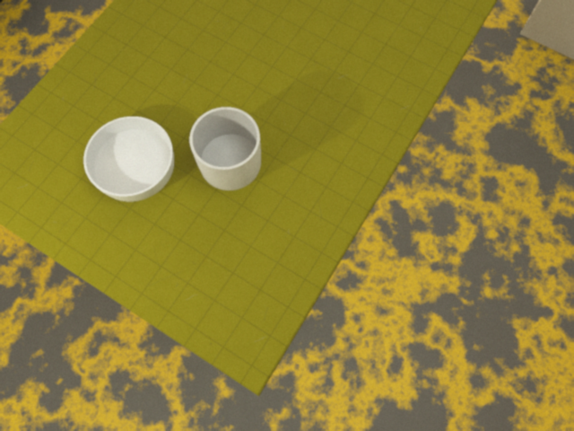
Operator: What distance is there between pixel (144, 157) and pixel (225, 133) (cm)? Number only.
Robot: 12.0
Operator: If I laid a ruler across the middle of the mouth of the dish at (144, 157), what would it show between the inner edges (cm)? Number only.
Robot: 11.6
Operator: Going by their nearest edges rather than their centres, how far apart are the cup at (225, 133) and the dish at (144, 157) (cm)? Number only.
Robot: 3.2
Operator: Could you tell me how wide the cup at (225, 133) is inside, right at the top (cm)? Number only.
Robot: 8.4
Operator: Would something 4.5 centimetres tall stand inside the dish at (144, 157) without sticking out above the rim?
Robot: No
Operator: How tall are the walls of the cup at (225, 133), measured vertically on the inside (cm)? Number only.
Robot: 6.6
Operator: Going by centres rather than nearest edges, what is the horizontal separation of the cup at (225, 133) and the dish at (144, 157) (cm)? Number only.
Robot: 13.7
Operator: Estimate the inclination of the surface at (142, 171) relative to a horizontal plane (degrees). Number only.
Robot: 0
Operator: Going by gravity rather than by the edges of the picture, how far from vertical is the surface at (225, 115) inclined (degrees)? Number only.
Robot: 0
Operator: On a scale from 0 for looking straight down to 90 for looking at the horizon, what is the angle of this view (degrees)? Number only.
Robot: 20
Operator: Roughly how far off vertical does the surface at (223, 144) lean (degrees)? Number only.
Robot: 90
